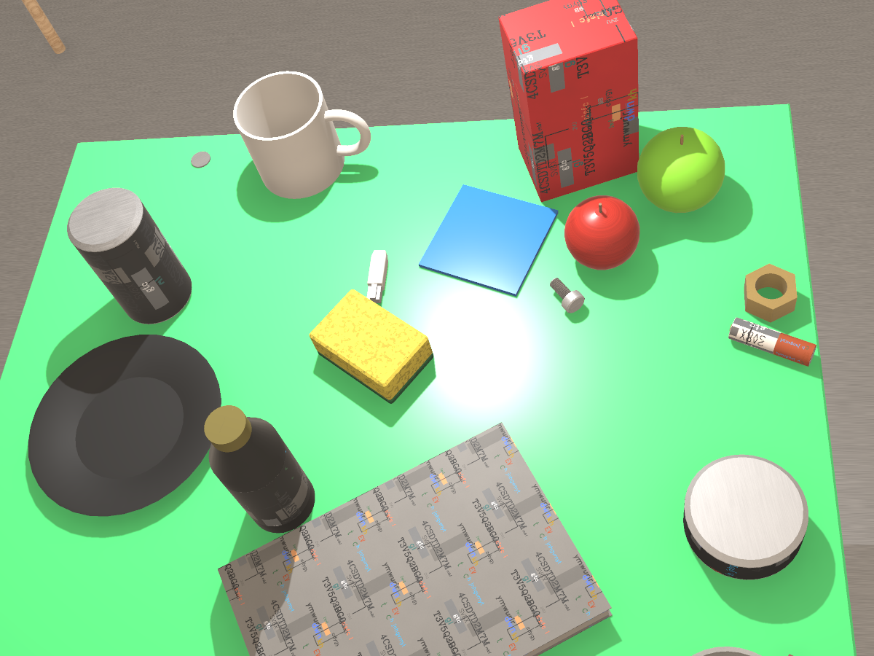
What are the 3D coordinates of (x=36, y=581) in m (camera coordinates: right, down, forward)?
(-0.321, 0.203, 0.854)

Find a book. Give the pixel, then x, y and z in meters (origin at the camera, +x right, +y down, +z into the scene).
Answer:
[423, 568], at (-0.010, 0.177, 0.787)

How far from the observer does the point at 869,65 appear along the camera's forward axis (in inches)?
82.69

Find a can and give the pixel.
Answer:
(745, 517)

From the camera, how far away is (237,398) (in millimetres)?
913

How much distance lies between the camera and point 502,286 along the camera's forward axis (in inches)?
36.31

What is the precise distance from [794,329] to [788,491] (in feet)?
0.526

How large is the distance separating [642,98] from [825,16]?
42.3 cm

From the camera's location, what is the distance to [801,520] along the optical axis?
0.741m

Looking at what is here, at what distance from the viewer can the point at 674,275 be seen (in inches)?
35.57

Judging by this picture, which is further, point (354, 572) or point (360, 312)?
point (360, 312)

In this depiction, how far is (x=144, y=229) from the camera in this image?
88.5cm

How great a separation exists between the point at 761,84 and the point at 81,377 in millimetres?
1613

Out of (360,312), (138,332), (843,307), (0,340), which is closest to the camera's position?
(360,312)

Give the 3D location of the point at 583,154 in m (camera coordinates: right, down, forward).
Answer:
(0.128, -0.151, 0.927)

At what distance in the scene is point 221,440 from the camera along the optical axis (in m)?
0.732

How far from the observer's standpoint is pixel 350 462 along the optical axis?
863 mm

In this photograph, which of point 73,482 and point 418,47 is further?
point 418,47

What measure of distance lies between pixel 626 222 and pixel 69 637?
0.551 m
